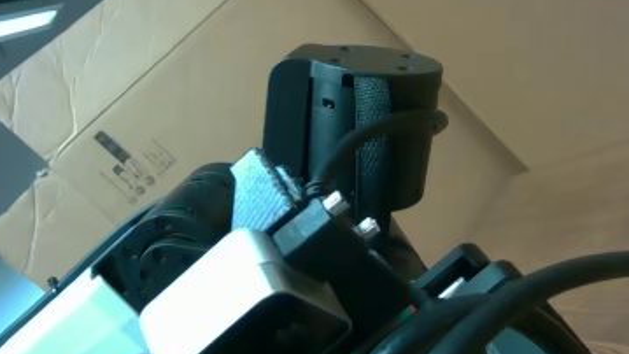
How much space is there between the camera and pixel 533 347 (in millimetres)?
146

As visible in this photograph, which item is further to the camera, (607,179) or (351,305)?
(607,179)

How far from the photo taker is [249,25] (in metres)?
1.07

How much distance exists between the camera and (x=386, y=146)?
8.69 inches

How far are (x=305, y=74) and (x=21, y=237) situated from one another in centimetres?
79.9

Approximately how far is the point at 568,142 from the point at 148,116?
73.0 centimetres

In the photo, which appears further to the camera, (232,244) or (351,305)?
(351,305)

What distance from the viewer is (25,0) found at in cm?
300.3

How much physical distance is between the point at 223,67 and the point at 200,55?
1.75 inches

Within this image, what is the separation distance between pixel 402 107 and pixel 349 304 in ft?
0.28

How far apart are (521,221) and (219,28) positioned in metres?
0.64

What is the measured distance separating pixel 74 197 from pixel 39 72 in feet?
0.69

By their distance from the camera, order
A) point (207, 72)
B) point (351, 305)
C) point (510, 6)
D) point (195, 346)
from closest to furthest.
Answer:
1. point (195, 346)
2. point (351, 305)
3. point (510, 6)
4. point (207, 72)

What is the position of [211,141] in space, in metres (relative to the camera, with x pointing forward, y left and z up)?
(1.002, 0.179, 0.061)

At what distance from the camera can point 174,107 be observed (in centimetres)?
99.3

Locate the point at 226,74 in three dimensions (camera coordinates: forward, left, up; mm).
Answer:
(1035, 156, 182)

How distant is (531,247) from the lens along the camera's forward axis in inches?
35.73

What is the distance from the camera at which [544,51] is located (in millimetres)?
882

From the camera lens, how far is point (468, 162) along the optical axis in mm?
1175

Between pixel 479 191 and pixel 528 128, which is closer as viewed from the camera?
pixel 528 128

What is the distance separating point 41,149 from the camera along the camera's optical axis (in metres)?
0.91

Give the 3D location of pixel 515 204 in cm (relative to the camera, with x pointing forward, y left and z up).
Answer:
(107.4, -38.6, -5.3)

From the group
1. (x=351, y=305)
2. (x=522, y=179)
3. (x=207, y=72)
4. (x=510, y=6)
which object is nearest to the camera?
(x=351, y=305)
